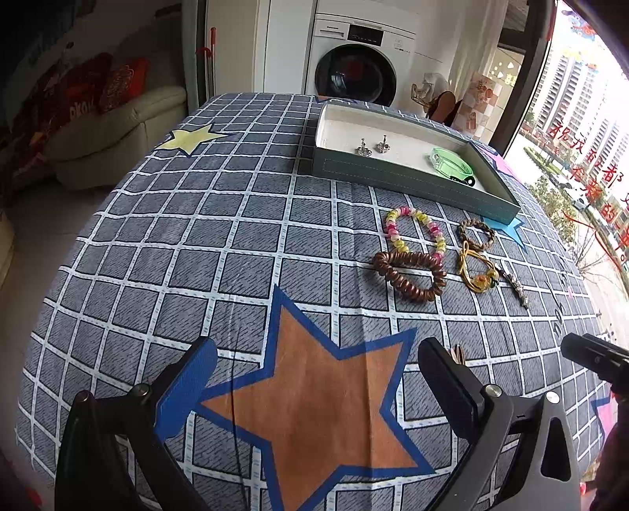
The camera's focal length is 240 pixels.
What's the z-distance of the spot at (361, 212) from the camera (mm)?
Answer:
232 millimeters
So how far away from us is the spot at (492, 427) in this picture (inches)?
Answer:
1.8 inches
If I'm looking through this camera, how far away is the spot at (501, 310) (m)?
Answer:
0.182 meters
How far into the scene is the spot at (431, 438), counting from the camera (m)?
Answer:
0.117 meters
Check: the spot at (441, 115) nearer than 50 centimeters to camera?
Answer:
no
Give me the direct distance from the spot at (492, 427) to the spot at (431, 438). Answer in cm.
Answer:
10.0 centimeters
